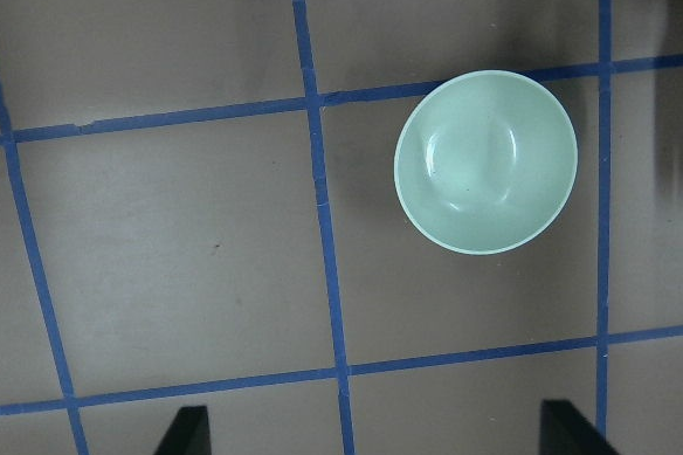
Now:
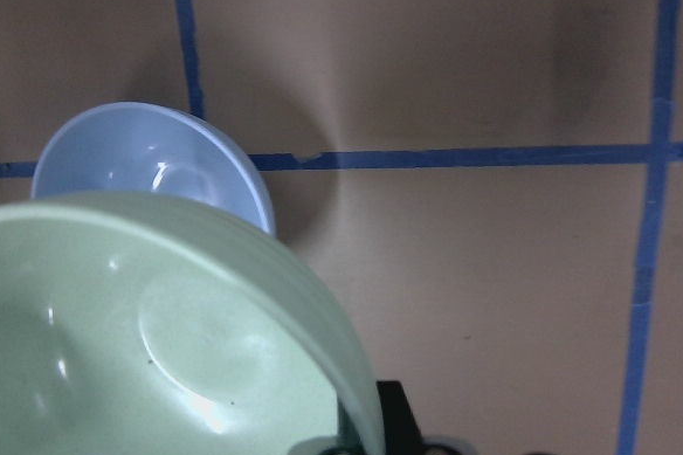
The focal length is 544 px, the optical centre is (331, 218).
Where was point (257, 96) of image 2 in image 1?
[43, 83]
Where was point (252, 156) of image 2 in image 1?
[44, 128]
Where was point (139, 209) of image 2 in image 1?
moved
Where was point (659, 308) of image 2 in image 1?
[335, 205]
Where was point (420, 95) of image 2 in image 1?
[157, 75]
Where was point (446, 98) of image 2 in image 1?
[175, 76]
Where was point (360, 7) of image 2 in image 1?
[109, 18]
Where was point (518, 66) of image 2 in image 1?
[217, 52]
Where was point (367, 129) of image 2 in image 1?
[125, 101]
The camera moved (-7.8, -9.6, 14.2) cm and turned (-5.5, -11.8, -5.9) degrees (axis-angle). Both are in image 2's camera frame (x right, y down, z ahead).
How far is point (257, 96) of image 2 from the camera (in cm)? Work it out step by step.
In image 1: (43, 83)
Lens distortion: small
With the camera's turn undone = (43, 83) rotated by (5.5, 11.8, 5.9) degrees = (184, 17)
Disparity in y = 17 - 96 = -79 px
Pixels from centre = 17 - 218 = -201 px
Depth = (focal length * move down - pixels from centre * move ahead) / disparity = (544 * (-9.6) - (-201) * 14.2) / (-79) = (-5222.4 - (-2854.2)) / (-79) = -2368.2 / (-79) = 30.0 cm
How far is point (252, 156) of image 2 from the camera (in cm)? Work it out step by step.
In image 1: (44, 128)
Lens distortion: small
With the camera's turn undone = (44, 128) rotated by (5.5, 11.8, 5.9) degrees = (183, 61)
Disparity in y = 61 - 156 = -95 px
Pixels from centre = 61 - 218 = -157 px
Depth = (focal length * move down - pixels from centre * move ahead) / disparity = (544 * (-9.6) - (-157) * 14.2) / (-95) = (-5222.4 - (-2229.4)) / (-95) = -2993 / (-95) = 31.5 cm
